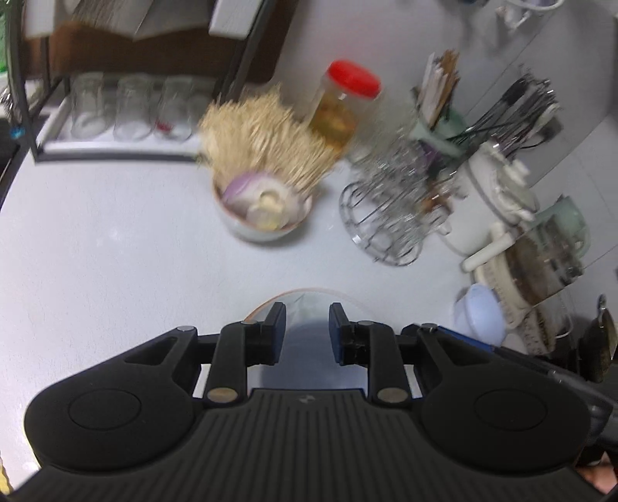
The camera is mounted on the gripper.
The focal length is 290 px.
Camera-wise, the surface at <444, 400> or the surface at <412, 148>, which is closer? surface at <444, 400>
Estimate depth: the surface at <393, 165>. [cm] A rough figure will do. 41
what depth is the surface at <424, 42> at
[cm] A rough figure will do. 40
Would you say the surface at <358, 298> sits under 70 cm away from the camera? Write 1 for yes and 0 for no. 1
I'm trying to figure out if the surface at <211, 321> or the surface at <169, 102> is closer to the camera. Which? surface at <211, 321>
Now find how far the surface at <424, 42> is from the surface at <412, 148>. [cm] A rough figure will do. 22
